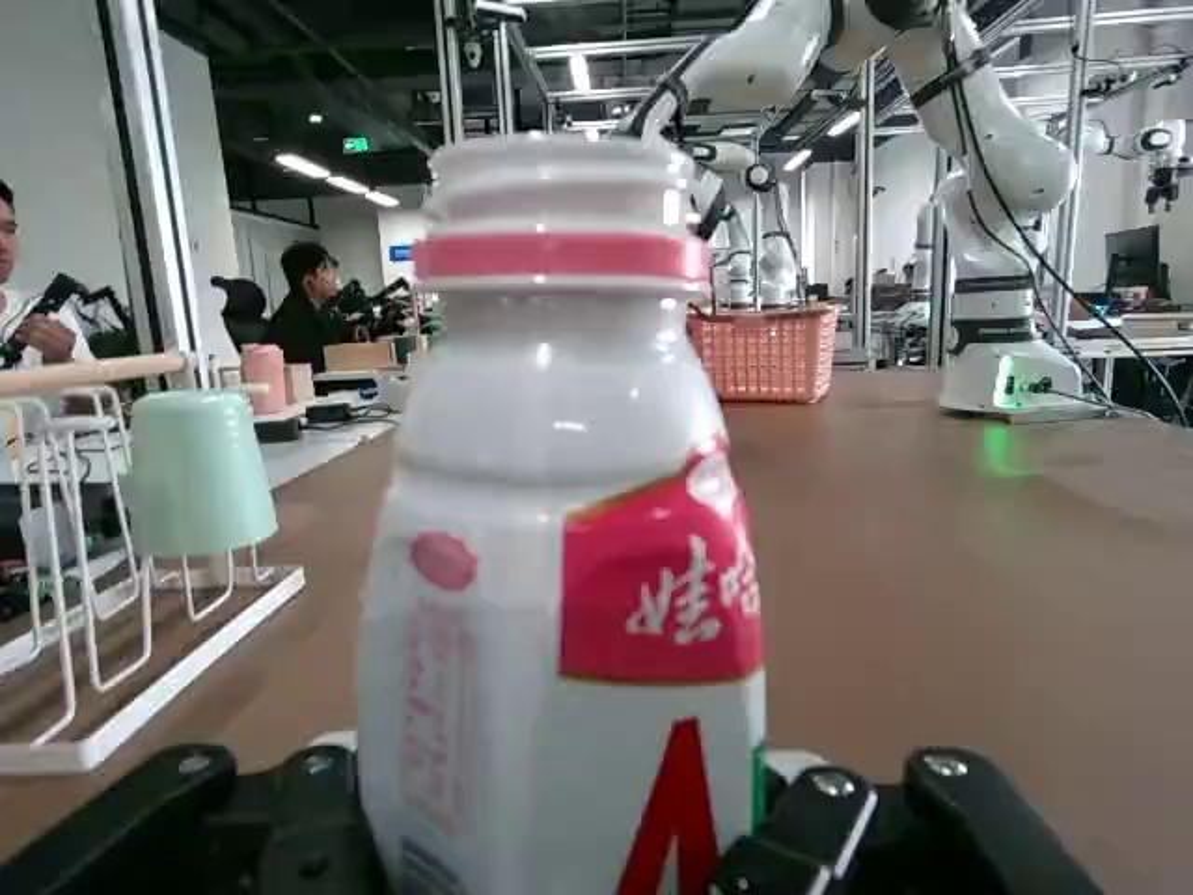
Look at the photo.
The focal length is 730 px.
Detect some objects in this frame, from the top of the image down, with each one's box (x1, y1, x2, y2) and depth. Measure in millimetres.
1. pink plastic basket: [688, 304, 837, 403]; 1328 mm
2. light green cup: [127, 392, 278, 558]; 386 mm

